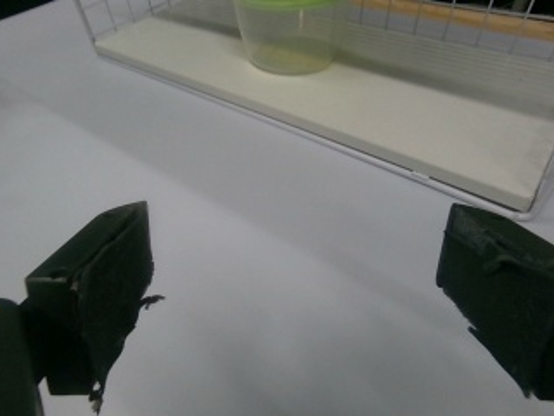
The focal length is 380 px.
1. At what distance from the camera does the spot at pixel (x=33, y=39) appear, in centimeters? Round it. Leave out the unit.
41
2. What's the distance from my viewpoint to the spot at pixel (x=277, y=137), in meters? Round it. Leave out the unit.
0.27
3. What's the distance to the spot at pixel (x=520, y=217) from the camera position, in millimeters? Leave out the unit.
204
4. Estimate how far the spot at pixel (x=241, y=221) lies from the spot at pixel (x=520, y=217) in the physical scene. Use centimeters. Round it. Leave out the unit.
15
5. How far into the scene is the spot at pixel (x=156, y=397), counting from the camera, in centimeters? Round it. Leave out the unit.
15
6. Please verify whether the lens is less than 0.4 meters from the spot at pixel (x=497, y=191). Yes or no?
yes
